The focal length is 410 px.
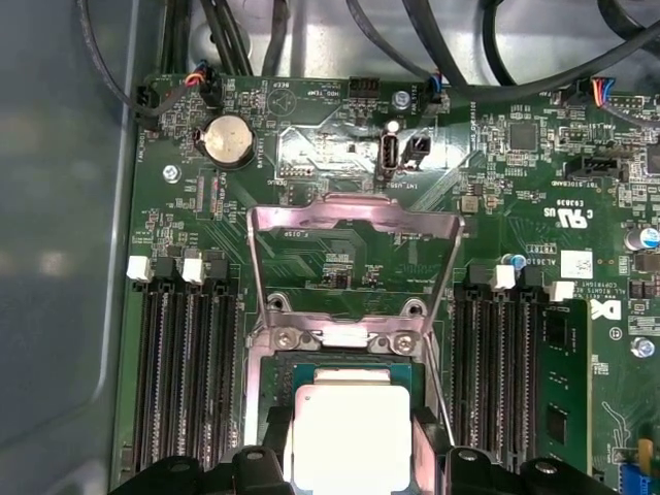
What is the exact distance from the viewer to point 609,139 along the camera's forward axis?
171 mm

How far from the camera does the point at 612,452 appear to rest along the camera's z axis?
161mm

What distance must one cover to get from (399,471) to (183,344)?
0.10 metres

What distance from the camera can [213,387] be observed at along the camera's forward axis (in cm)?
16.1

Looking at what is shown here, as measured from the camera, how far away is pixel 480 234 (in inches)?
6.60

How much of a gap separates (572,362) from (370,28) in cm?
12.8

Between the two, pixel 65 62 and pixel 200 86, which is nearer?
pixel 65 62

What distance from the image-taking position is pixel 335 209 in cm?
11.2

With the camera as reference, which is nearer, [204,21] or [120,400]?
[120,400]

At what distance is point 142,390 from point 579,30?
24.9 centimetres

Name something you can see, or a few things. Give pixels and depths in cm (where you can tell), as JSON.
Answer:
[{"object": "load plate", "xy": [356, 219]}, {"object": "cpu", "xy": [351, 434], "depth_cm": 14.7}]

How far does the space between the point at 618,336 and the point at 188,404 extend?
17.5cm

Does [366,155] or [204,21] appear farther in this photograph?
[204,21]

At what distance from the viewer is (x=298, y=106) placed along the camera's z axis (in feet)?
0.56

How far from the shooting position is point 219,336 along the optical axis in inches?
6.38

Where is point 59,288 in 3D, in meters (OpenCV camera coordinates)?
(-0.086, 0.012, 0.130)

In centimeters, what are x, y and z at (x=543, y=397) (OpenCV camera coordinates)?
(8.2, 5.5, 15.4)

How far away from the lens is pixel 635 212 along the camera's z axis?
0.17 m
